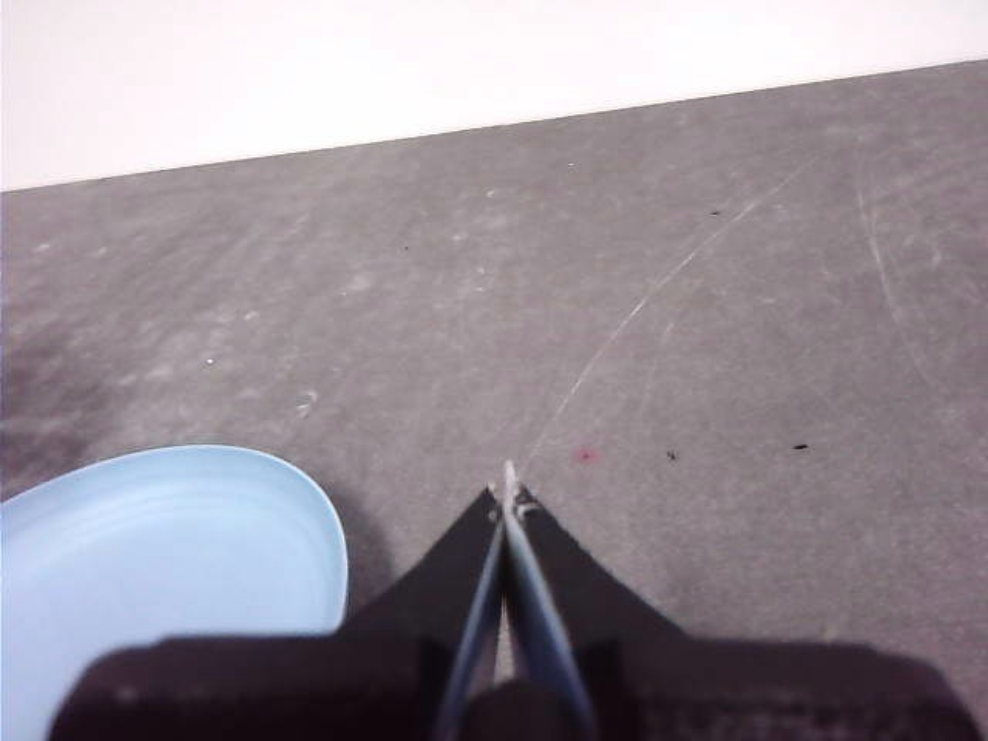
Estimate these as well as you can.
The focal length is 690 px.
1. Q: in the gripper frame, how should the end effector translate to align with the light blue plate at column 145, row 547, in cm? Roughly is fine. Format: JSON Use signs: + is right and down.
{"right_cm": -15, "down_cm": 11}
2. how far ahead along the gripper direction is the light blue plate at column 145, row 547
Report lengths in cm. Roughly is fine. Format: JSON
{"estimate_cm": 13}
